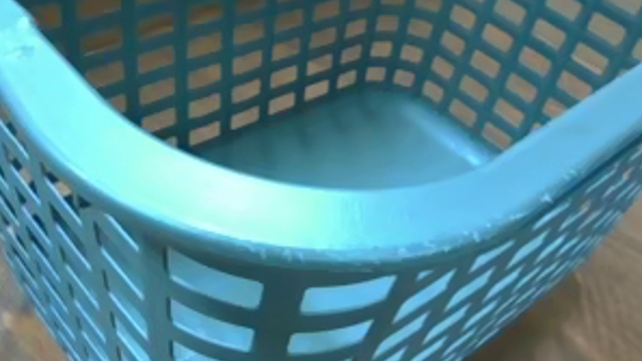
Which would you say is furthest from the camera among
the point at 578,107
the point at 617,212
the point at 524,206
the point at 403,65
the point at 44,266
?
the point at 403,65

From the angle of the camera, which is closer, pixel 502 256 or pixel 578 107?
pixel 578 107

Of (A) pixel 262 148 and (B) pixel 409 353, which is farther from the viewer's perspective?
(A) pixel 262 148

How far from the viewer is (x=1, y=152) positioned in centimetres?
24.3

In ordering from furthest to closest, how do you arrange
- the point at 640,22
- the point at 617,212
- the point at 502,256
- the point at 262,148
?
the point at 262,148 → the point at 640,22 → the point at 617,212 → the point at 502,256

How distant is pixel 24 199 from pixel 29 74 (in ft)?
0.371

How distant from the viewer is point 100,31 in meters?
0.395

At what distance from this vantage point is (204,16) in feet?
1.487

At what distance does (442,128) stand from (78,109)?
0.474 meters

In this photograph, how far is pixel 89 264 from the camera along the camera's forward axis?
8.30 inches

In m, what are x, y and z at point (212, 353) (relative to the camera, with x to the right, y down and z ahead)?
(-0.030, 0.048, 0.192)

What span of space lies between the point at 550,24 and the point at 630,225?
0.647 ft

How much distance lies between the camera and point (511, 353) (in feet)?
1.539

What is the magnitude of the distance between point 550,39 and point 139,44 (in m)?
0.288

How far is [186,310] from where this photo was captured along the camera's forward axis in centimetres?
19.9

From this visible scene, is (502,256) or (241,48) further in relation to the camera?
(241,48)

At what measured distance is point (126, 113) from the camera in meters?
0.444

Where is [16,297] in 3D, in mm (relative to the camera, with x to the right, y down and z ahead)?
(-192, 74, 436)

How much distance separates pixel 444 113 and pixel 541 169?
1.484ft

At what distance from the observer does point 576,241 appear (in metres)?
0.345

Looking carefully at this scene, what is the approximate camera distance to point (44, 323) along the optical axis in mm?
406

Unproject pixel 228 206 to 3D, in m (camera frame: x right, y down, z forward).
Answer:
(-0.017, 0.005, 0.126)

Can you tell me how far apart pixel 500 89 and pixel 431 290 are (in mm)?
353
